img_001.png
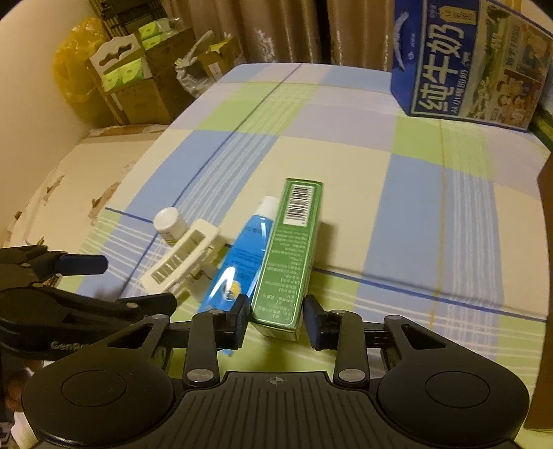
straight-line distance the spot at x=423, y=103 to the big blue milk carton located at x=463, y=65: 9.4 cm
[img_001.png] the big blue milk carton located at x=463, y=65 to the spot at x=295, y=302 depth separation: 9.0 cm
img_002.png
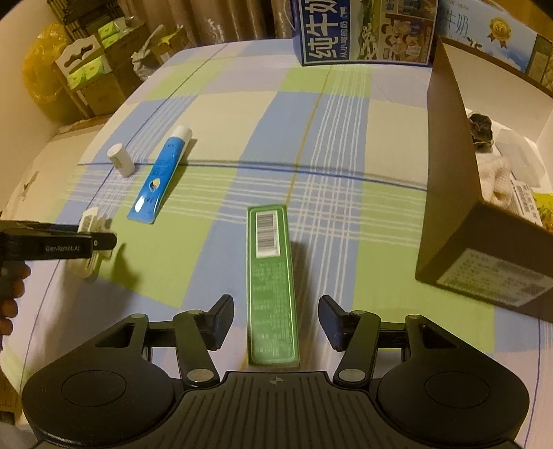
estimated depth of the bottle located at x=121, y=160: 30.2 cm
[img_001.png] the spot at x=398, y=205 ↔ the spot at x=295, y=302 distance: 17.0 cm
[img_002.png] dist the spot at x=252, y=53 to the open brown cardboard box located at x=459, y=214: 54.8 cm
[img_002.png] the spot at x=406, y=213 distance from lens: 23.9 cm
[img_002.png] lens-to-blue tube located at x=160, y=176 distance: 29.5 cm
